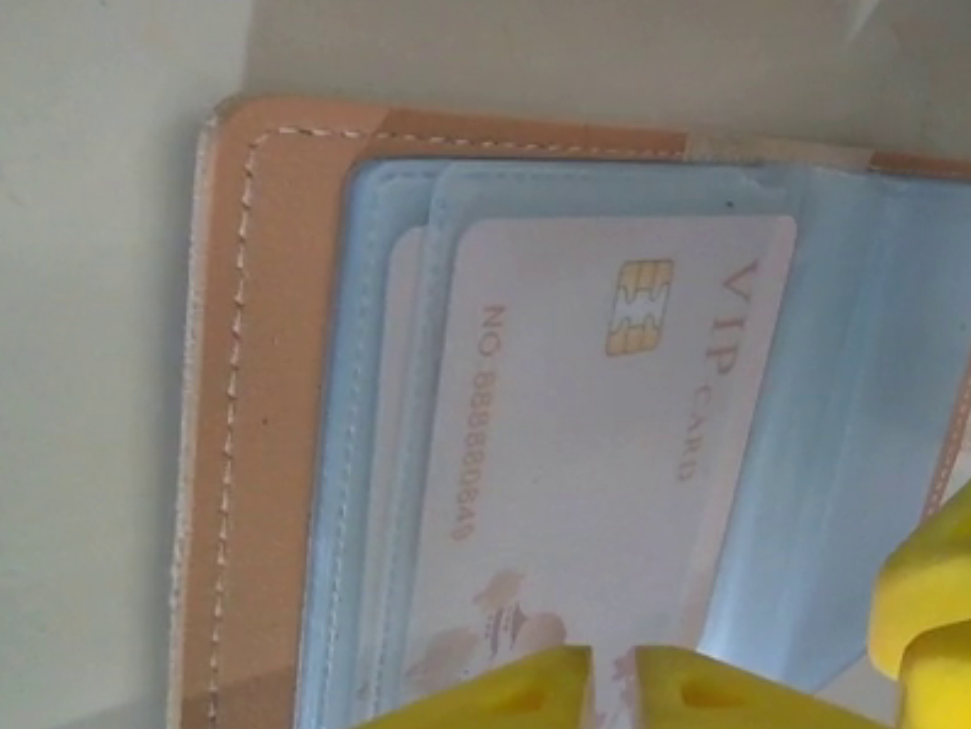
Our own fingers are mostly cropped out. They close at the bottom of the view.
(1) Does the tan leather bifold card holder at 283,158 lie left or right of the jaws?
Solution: left
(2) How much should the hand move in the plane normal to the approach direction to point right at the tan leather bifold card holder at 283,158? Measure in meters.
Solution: 0.030 m to the left, then 0.049 m up
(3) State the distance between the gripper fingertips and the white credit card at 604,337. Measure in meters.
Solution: 0.039 m
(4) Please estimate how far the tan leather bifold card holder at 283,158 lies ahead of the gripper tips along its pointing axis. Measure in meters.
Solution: 0.015 m
